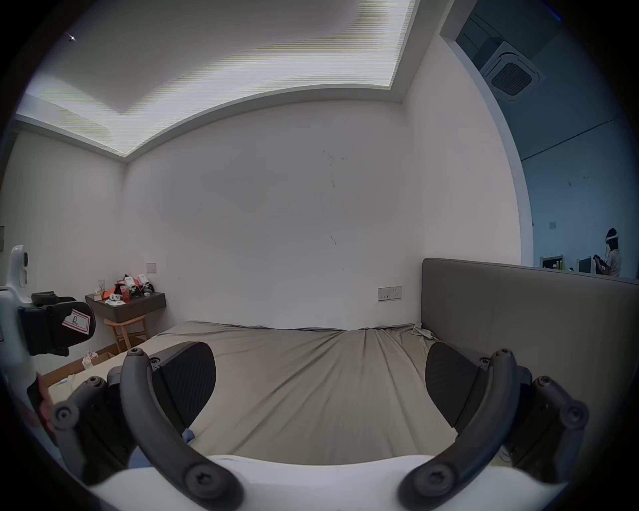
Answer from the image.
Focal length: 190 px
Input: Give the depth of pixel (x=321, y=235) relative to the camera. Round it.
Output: Pixel (x=321, y=235) lies at roughly 4 feet from the camera.
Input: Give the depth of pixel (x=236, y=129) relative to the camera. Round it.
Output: Pixel (x=236, y=129) lies at roughly 4 feet from the camera.
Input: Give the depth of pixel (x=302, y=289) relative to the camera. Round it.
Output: Pixel (x=302, y=289) lies at roughly 4 feet from the camera.
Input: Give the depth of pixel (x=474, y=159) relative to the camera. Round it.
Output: Pixel (x=474, y=159) lies at roughly 2 feet from the camera.
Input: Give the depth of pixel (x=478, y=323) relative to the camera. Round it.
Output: Pixel (x=478, y=323) lies at roughly 2 feet from the camera.
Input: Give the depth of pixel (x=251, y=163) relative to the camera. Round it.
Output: Pixel (x=251, y=163) lies at roughly 4 feet from the camera.
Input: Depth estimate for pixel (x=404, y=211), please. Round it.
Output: Relative to the camera, pixel (x=404, y=211) sits at a depth of 4 feet.
